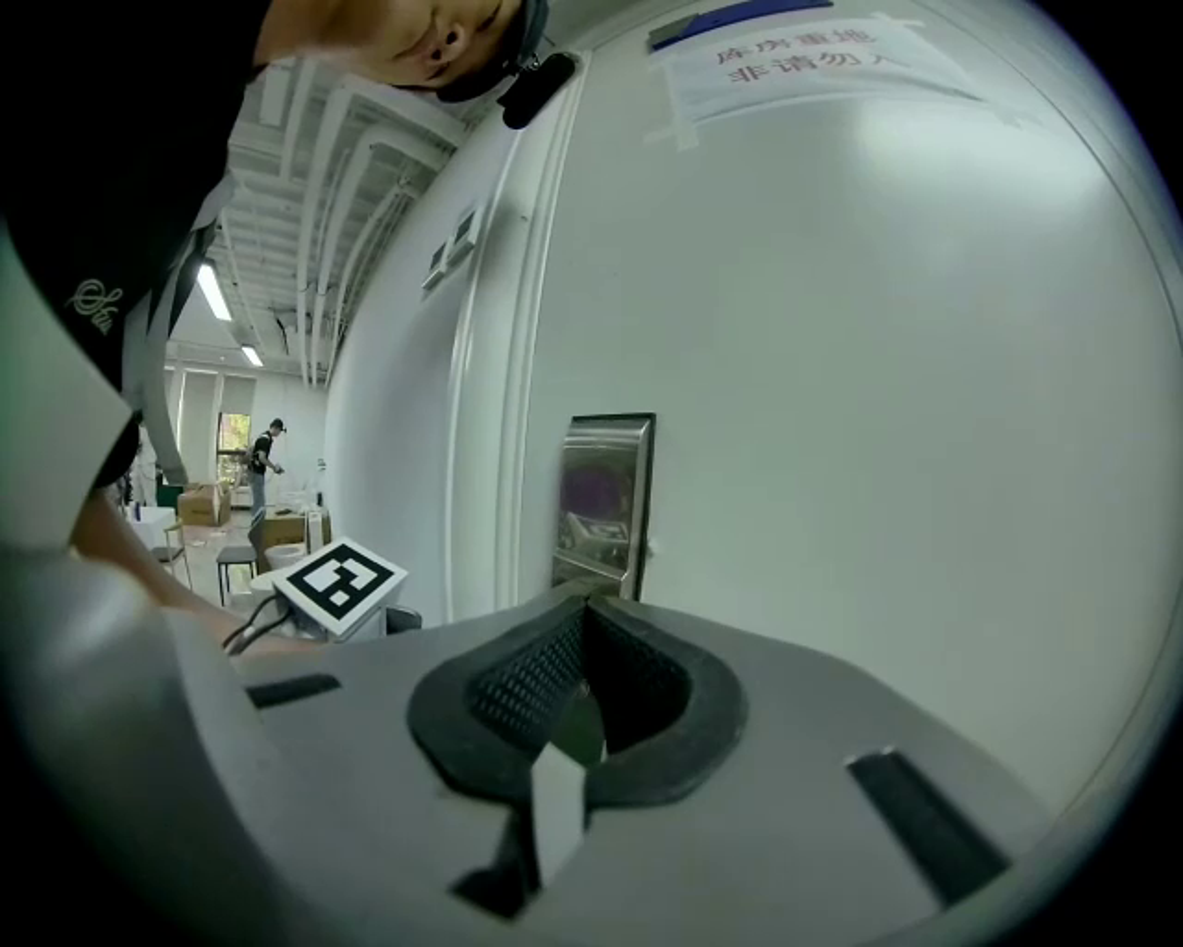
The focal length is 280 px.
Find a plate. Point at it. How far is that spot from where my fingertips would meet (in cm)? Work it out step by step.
Where the fingertips would meet: pixel (574, 595), depth ≈ 10.7 cm
Plate: pixel (605, 491), depth ≈ 18.5 cm
Ahead = object depth - fingertip depth = 18.5 - 10.7 = 7.8 cm
Right of the fingertips ≈ 1.6 cm
Down from the fingertips ≈ -3.5 cm
Straight-line distance = sqrt(ahead^2 + right^2 + down^2) = sqrt(7.8^2 + 1.6^2 + (-3.5)^2) = 8.7 cm
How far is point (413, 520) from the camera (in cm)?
43.9
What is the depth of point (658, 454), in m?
0.172
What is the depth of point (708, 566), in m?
0.149
